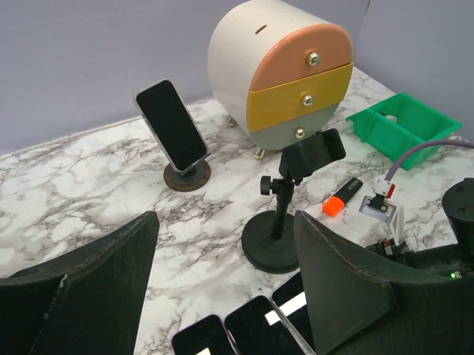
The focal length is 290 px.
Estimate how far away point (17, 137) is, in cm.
62.7
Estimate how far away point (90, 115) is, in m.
0.666
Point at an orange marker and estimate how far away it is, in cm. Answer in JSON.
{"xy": [343, 196], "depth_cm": 52.9}
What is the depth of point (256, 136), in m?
0.538
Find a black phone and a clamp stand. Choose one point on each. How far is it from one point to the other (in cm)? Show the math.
Black phone: pixel (204, 338), depth ≈ 38.1 cm
Clamp stand: pixel (195, 179), depth ≈ 56.5 cm
Difference across the image ≈ 21.5 cm
Depth difference = 56.5 - 38.1 = 18.4 cm
Total distance = sqrt(difference across the image^2 + depth difference^2) = sqrt(21.5^2 + 18.4^2) = 28.3 cm
